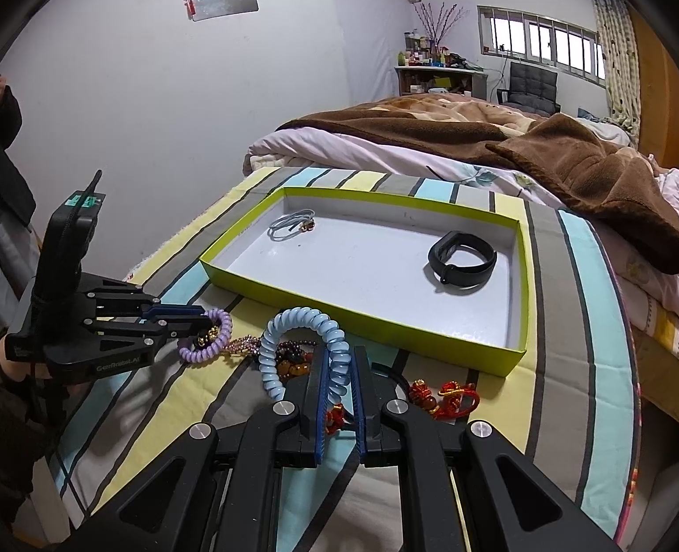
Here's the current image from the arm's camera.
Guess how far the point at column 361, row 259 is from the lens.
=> about 25.0 centimeters
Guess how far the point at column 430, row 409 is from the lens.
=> about 13.5 centimeters
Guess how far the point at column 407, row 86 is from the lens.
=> about 197.5 centimeters
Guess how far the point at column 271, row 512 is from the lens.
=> about 3.9 centimeters
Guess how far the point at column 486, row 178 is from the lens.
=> about 44.2 centimeters
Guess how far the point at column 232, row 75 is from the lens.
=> about 102.8 centimeters
